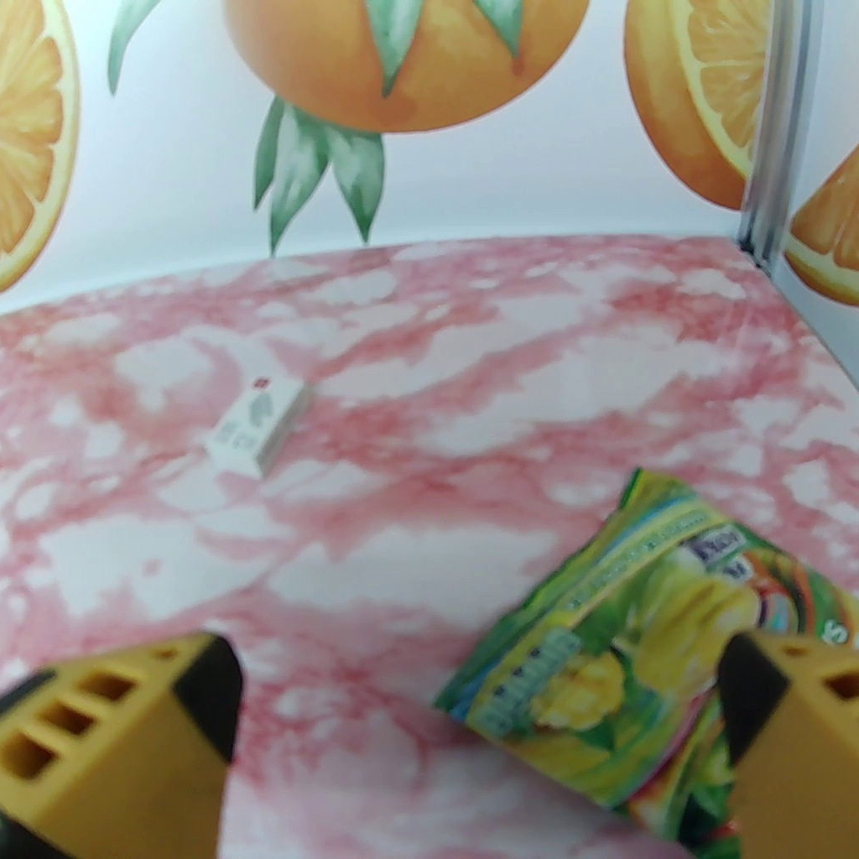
The gap from the gripper tips to the small white tag @ (247, 439) is around seven inches.
The alignment correction needed for the green-yellow snack pouch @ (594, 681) in the gripper frame is one inch right and two inches down.
Measured from the camera, the green-yellow snack pouch is six inches away.
